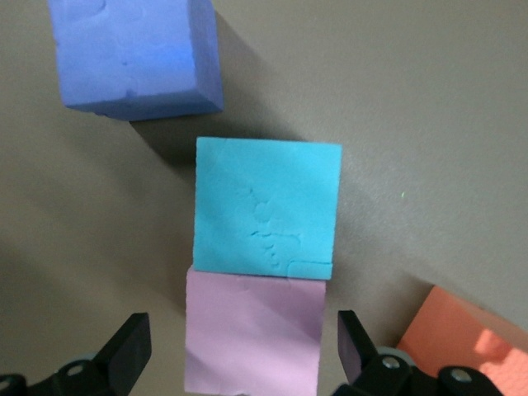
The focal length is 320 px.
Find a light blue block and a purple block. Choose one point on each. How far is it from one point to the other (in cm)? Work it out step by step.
Light blue block: pixel (266, 193), depth ≈ 13.6 cm
Purple block: pixel (256, 326), depth ≈ 13.9 cm
Offset across the image ≈ 5.8 cm
Depth offset = 13.9 - 13.6 = 0.3 cm
Total distance = sqrt(offset across the image^2 + depth offset^2) = sqrt(5.8^2 + 0.3^2) = 5.8 cm
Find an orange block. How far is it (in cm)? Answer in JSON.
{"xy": [450, 333], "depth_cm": 16.2}
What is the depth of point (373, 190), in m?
0.189
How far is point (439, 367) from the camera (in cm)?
15.7
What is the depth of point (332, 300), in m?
0.198
